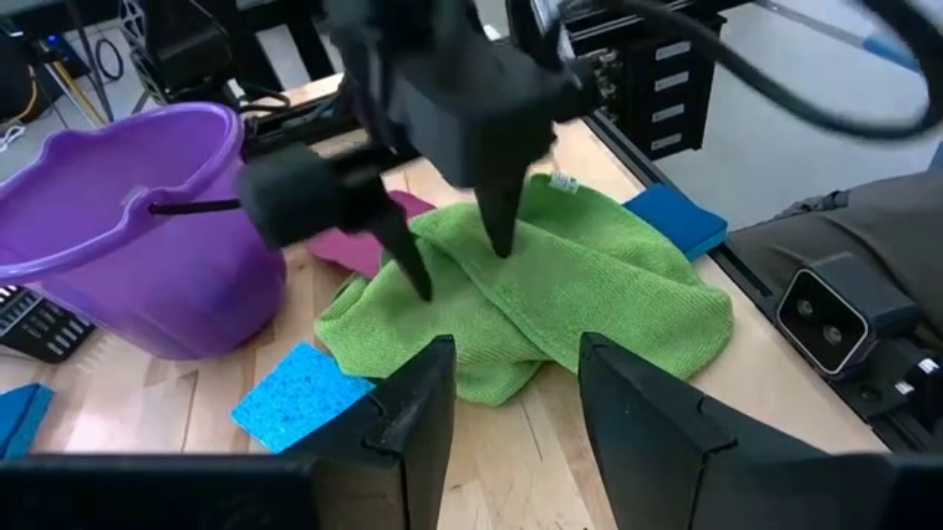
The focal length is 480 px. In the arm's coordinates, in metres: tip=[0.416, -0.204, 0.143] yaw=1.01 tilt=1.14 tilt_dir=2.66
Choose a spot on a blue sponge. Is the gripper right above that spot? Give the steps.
Blue sponge: at (681, 221)
Where the gripper would land: below the image
Gap right in the image ≈ 0.106 m
Gap up in the image ≈ 0.189 m
Image right, in the arm's axes = (cos(yaw), sin(yaw)) = (cos(1.01), sin(1.01)) = (0.532, 0.847)
Image up, in the arm's axes = (-sin(yaw), cos(yaw)) = (-0.847, 0.532)
Move = gap right × image right + gap up × image up = 0.106 × (0.532, 0.847) + 0.189 × (-0.847, 0.532) = (-0.104, 0.190) m
New position = tip + move = (0.416, -0.204) + (-0.104, 0.190) = (0.312, -0.014) m
Length of the move = √((-0.104)² + 0.190²) = 0.217 m
Lined up (within 0.02 m)? 0.217 ≥ 0.02, so no
